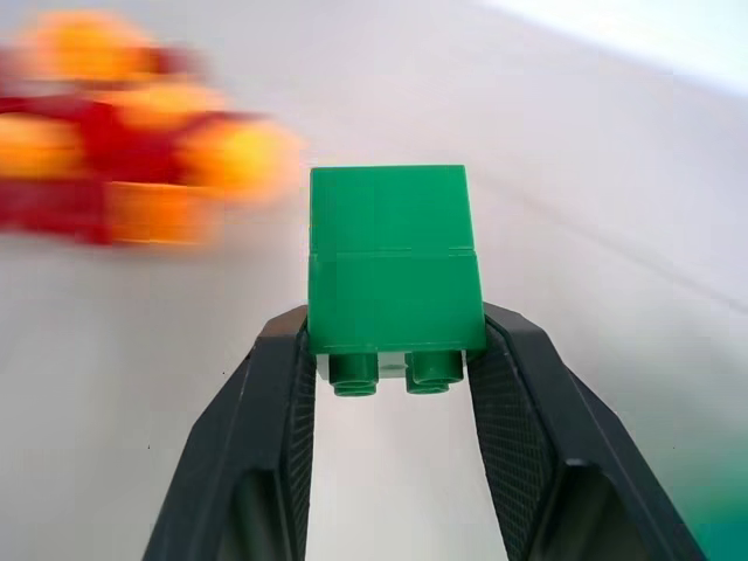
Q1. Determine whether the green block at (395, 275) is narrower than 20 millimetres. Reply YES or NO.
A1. NO

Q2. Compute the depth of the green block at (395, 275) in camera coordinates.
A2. 87 millimetres

